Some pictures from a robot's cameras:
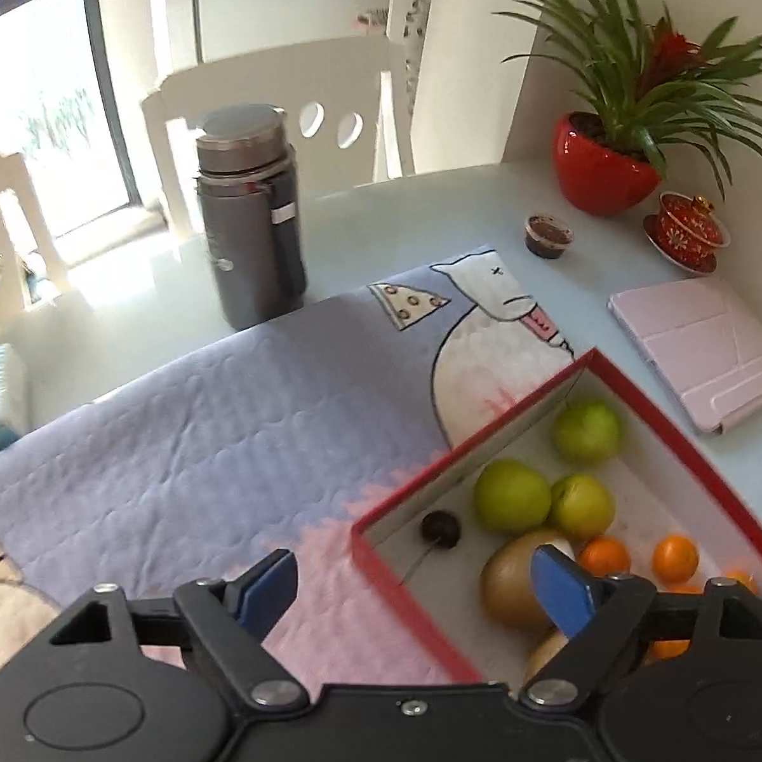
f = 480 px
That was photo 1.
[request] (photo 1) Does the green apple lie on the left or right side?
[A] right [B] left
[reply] [A]
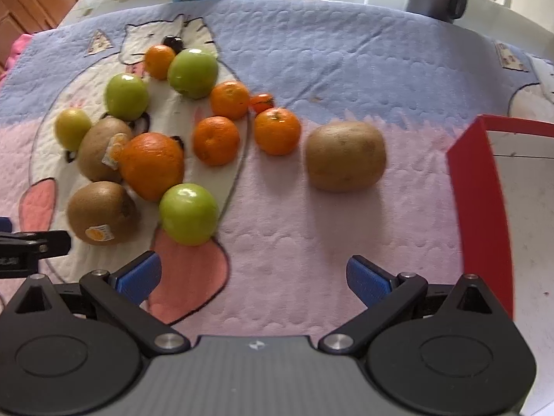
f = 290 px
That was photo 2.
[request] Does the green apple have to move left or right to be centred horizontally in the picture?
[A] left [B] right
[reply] [B]
